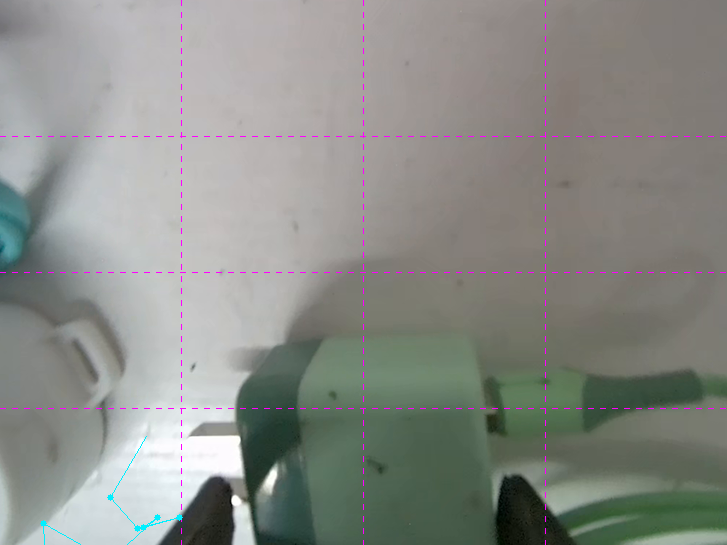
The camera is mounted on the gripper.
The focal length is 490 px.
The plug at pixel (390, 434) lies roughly 1.9 cm from the fingertips.
